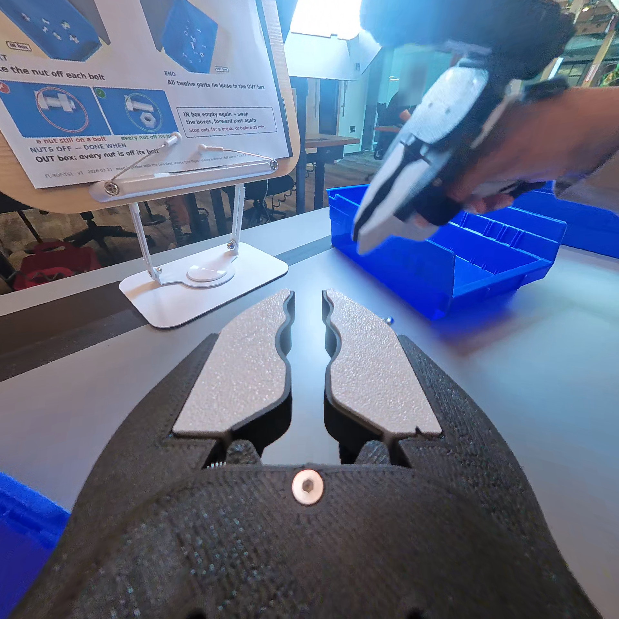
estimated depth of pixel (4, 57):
19.3cm
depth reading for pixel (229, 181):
32.9cm
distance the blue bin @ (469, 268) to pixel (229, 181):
41.1cm
